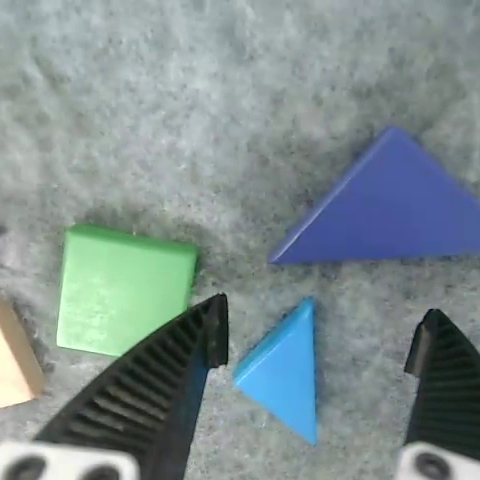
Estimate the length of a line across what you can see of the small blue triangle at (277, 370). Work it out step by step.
True size ≈ 2.5 cm
Opposite edges: (234, 371), (315, 370)
Size in the image = √((315 − 234)² + (371 − 370)²) = 81 px
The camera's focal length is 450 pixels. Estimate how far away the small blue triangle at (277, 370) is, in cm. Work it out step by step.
Distance from the camera = focal length × true size / size in the image = 450 × 2.5 / 81 = 13.9 cm
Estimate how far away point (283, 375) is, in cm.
13.5
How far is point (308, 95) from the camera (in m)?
0.119
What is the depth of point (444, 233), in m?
0.118
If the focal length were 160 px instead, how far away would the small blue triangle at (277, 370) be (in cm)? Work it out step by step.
Distance from the camera = focal length × true size / size in the image = 160 × 2.5 / 81 = 4.9 cm
